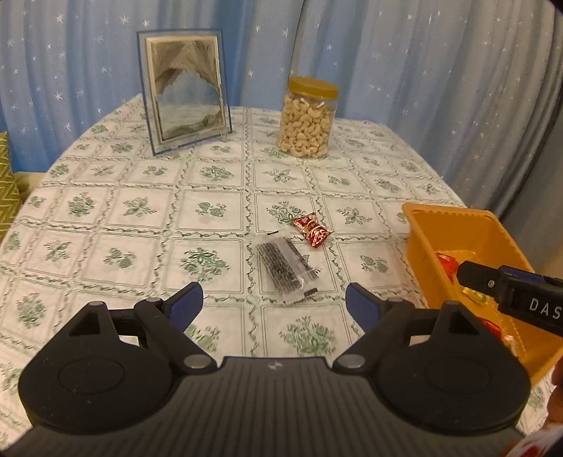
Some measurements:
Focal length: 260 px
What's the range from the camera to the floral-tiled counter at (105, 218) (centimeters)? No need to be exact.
30
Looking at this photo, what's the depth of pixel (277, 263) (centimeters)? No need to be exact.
27
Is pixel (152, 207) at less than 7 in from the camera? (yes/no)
no
